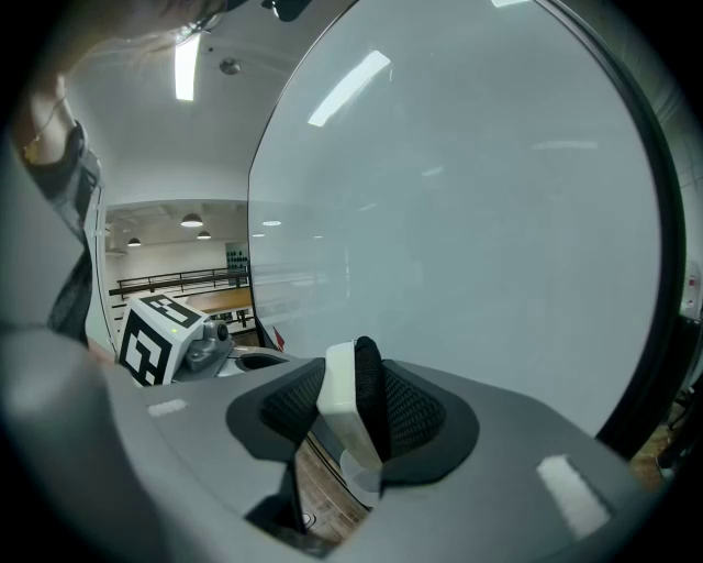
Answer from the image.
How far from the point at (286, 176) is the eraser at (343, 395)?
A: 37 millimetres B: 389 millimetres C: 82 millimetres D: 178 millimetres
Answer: B: 389 millimetres
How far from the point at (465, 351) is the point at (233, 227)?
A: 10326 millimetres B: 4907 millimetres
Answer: B: 4907 millimetres
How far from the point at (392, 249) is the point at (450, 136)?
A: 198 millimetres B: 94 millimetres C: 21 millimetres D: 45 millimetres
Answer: B: 94 millimetres
